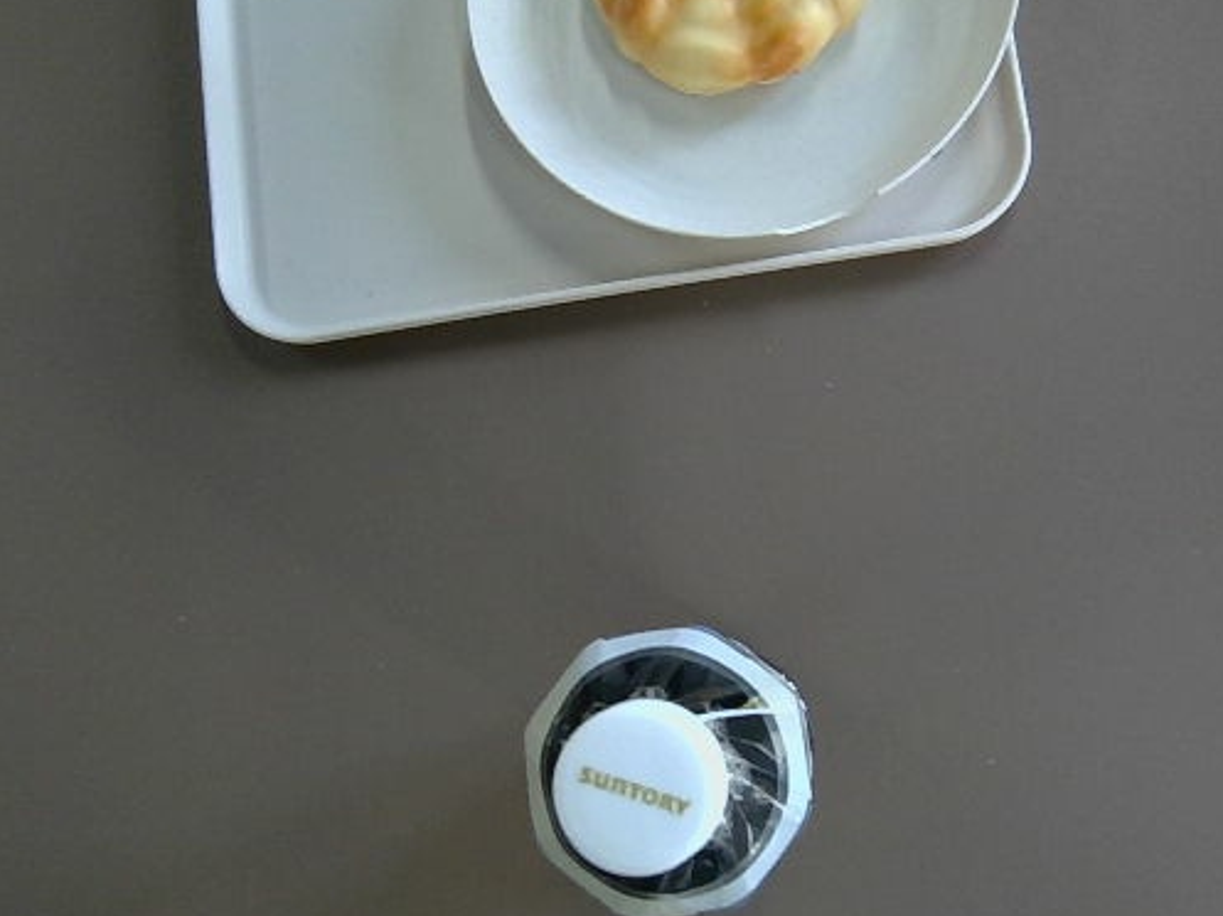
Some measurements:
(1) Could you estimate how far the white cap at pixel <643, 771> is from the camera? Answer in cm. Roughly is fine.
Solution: 20
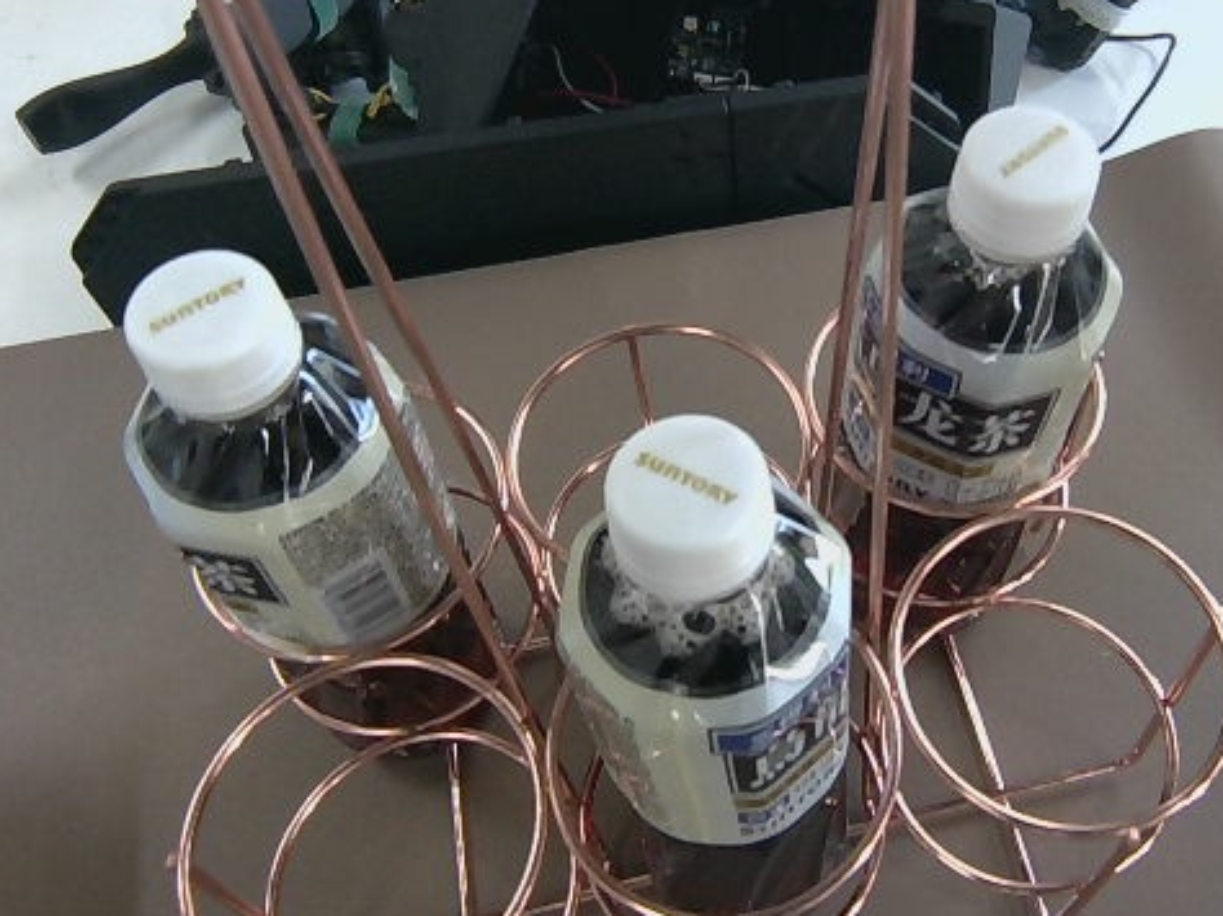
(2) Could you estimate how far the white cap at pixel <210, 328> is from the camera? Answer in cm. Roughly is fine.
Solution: 24
